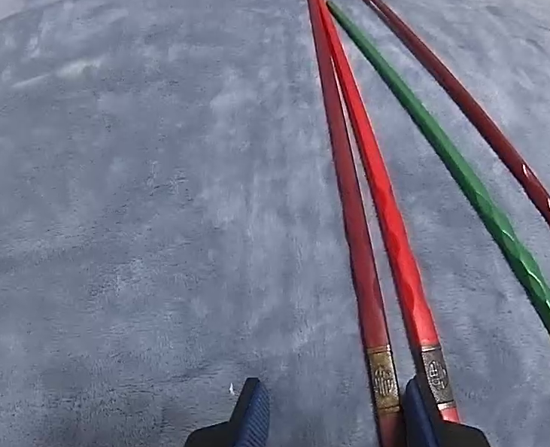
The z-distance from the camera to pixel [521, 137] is 18.9 cm.
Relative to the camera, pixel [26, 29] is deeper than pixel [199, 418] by 9.7 cm.
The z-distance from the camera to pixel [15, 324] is 12.6 cm.
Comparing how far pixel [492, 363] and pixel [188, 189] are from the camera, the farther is pixel [188, 189].
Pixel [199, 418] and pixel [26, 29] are 22.0 cm apart.
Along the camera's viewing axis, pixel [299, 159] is 16.8 cm out.
